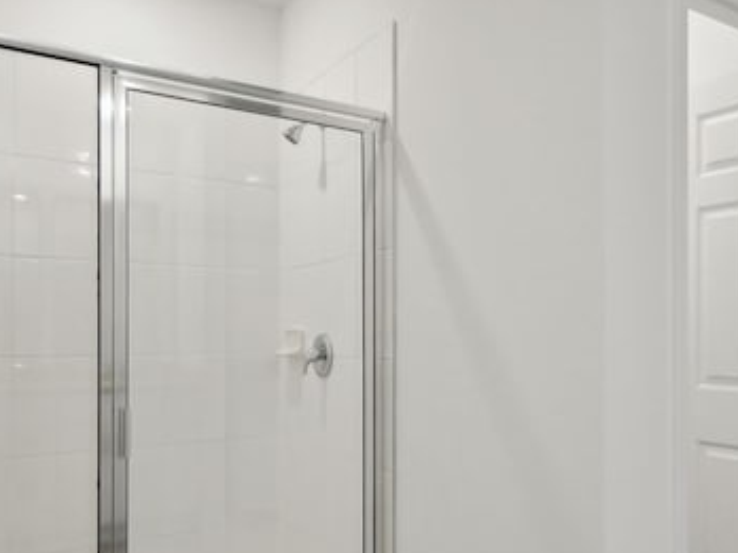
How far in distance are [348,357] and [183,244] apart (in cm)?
58

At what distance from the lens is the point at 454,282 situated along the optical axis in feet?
6.02

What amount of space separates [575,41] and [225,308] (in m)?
1.14

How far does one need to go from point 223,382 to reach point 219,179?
570 millimetres

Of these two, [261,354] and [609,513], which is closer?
[609,513]

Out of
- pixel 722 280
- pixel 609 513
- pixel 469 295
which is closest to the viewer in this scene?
pixel 609 513

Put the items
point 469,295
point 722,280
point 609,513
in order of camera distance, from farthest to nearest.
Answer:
point 722,280 > point 469,295 > point 609,513

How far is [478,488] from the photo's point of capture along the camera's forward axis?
1691mm

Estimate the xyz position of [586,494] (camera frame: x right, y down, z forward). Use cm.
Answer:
(46, 46, 137)

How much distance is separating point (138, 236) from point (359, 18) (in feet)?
3.66

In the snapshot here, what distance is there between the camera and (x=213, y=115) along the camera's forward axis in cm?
196

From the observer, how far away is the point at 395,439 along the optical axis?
2057 millimetres

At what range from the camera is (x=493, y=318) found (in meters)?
1.68

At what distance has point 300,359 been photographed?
6.76 ft

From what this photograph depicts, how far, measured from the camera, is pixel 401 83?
214 cm

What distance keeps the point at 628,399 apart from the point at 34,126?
2.02 m

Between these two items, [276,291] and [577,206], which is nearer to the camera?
[577,206]

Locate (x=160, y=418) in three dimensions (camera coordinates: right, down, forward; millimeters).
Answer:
(-549, 382, 1834)

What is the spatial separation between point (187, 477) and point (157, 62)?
1.70 metres

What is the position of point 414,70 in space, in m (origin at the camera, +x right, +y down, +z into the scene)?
(0.14, -0.60, 2.08)

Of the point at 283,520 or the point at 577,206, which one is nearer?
the point at 577,206

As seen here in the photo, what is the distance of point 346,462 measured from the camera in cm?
206

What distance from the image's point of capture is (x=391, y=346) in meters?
2.09
